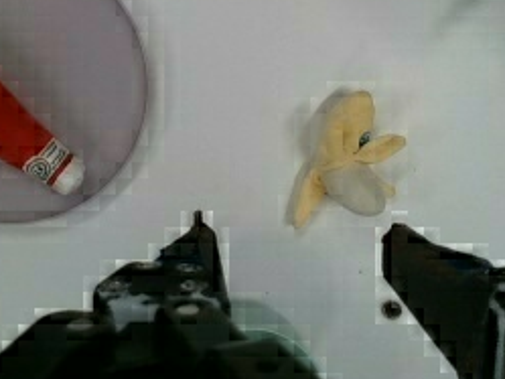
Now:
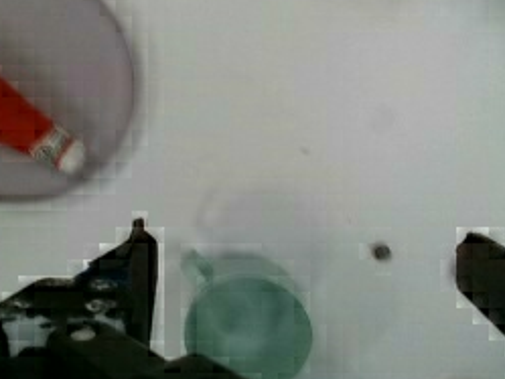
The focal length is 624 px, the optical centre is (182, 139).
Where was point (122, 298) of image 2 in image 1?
on the gripper
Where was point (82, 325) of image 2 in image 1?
on the gripper
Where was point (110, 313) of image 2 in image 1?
on the gripper
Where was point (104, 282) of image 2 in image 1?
on the gripper
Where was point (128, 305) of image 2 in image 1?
on the gripper
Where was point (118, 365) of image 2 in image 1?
on the gripper
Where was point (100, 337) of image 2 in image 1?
on the gripper
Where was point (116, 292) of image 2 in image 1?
on the gripper
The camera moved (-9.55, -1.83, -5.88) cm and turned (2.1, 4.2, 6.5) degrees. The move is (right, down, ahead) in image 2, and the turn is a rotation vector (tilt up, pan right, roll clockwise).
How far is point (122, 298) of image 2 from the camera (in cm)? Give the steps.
Same point in image 1: it moves with the camera, so can't triangulate
Depth ~ 11.5 cm
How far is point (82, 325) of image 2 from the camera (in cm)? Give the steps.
Same point in image 1: it moves with the camera, so can't triangulate
Depth ~ 10.3 cm
